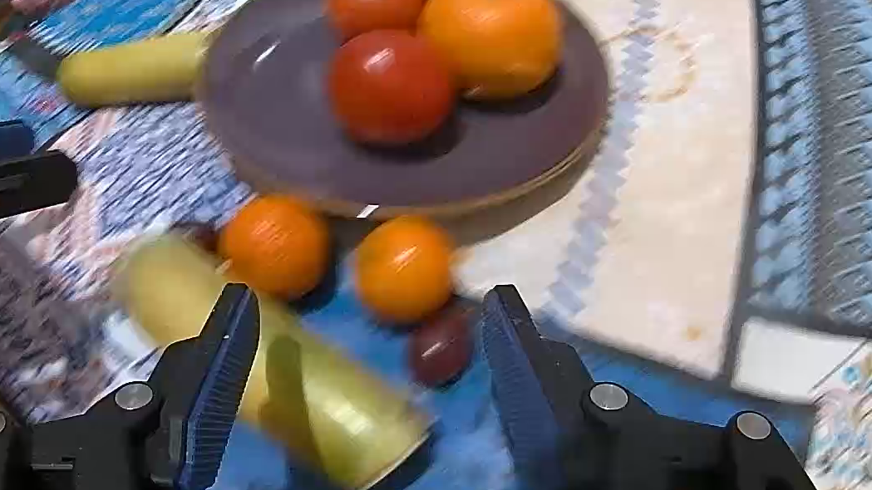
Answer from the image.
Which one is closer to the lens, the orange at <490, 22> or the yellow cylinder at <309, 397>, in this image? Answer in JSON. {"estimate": "yellow cylinder"}
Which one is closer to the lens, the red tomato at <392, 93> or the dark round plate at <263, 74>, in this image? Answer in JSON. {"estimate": "red tomato"}
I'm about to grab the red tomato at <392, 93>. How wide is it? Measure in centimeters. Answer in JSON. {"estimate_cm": 4.5}
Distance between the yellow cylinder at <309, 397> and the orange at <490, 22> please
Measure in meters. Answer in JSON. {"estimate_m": 0.155}
